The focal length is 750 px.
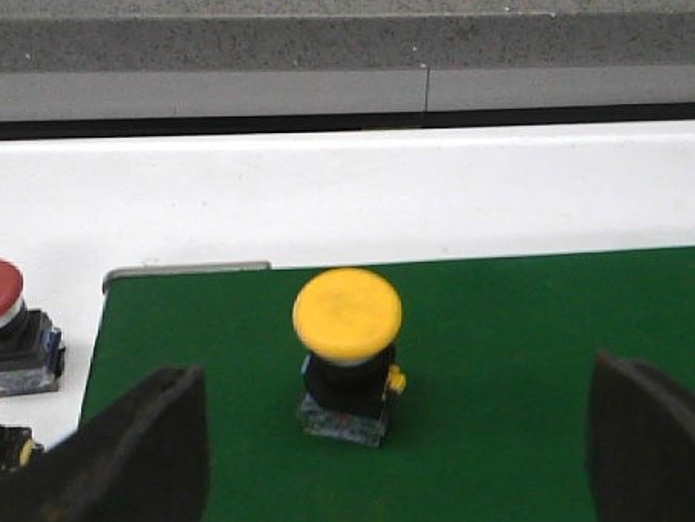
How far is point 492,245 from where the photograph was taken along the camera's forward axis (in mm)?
465

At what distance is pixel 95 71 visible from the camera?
497 mm

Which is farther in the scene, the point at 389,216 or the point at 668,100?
the point at 668,100

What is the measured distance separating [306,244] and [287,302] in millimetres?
116

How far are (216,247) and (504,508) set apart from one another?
0.250 m

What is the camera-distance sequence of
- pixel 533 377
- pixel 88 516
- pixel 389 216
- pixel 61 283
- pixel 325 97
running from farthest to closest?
1. pixel 325 97
2. pixel 389 216
3. pixel 61 283
4. pixel 533 377
5. pixel 88 516

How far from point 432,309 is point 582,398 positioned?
0.078 metres

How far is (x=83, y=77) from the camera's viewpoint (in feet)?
1.651

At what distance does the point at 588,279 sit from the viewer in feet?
1.180

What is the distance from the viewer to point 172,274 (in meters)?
0.367

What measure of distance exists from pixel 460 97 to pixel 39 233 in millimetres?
292

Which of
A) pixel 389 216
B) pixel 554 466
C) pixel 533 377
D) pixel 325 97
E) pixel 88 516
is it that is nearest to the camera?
pixel 88 516

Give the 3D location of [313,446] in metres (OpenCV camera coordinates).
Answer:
(-0.014, 0.075, 0.310)

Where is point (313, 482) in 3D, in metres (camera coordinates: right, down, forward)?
(-0.013, 0.087, 0.300)

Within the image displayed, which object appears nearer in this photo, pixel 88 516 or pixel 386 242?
pixel 88 516

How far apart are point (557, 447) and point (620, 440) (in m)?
0.213

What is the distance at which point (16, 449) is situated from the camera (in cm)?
34.3

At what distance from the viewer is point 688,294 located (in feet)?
1.156

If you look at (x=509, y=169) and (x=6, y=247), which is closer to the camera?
(x=6, y=247)

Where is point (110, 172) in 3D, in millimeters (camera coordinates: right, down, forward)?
(-158, -60, 514)

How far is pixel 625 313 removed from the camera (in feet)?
1.138

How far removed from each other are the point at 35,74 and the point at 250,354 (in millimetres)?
280

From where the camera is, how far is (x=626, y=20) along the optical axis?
1.537ft
